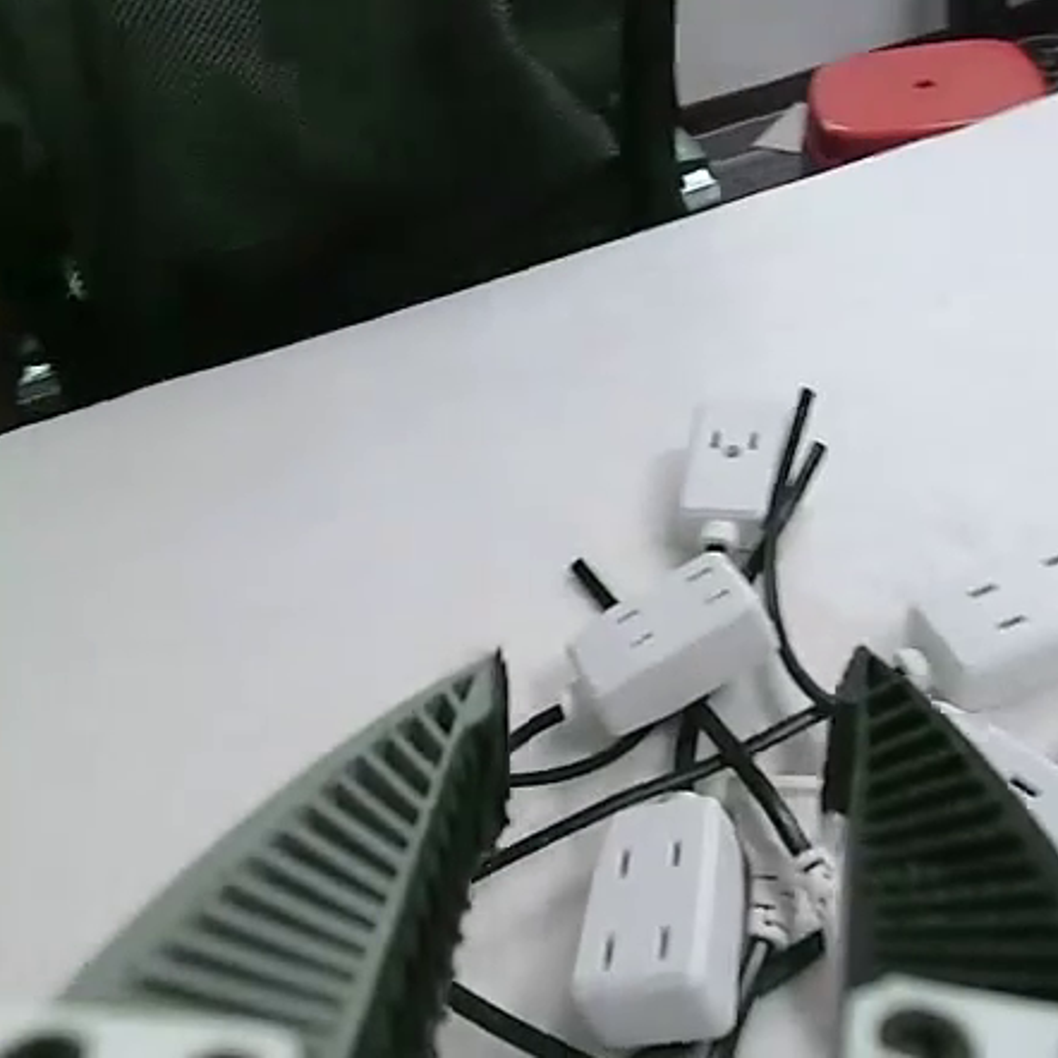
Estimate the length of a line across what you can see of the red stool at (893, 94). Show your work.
Real size: about 28.8 cm
Edges: (805, 122), (1027, 53)
Apparent size = sqrt((1027 - 805)^2 + (122 - 53)^2) = 232 px
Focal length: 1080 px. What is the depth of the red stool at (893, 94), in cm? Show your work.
Distance from the camera = focal length * real size / apparent size = 1080 * 28.8 / 232 = 134.1 cm
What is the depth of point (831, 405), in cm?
33.7
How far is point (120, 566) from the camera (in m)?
0.360
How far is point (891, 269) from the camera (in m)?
0.383
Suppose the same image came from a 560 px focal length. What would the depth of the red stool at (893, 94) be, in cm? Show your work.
Distance from the camera = focal length * real size / apparent size = 560 * 28.8 / 232 = 69.5 cm
